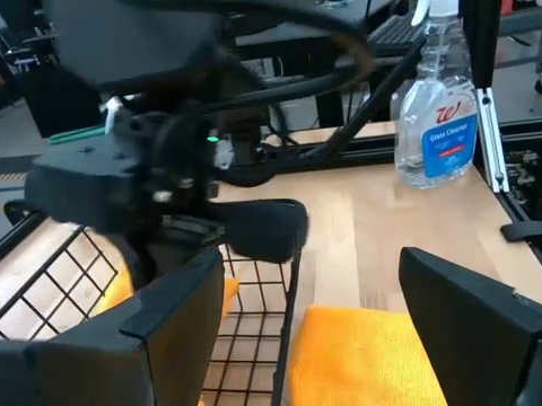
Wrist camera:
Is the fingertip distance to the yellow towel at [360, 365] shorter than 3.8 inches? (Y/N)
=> N.
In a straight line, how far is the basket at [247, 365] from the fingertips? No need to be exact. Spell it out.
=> Ten inches.
